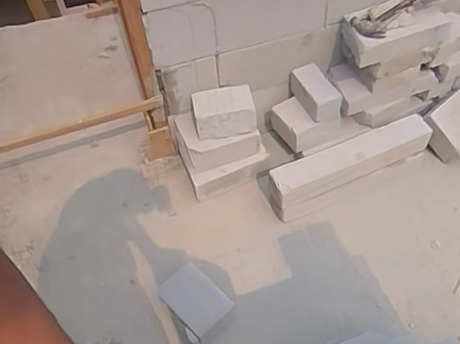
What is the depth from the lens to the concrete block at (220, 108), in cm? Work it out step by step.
Edge pixels: (193, 117), (255, 108)
Actual size across the view ≈ 21.4 cm
Size in the image = √((255 - 193)² + (117 - 108)²) = 63 px
Focal length ≈ 470 px
Distance from the camera = focal length · actual size / size in the image = 470 · 21.4 / 63 = 159.7 cm
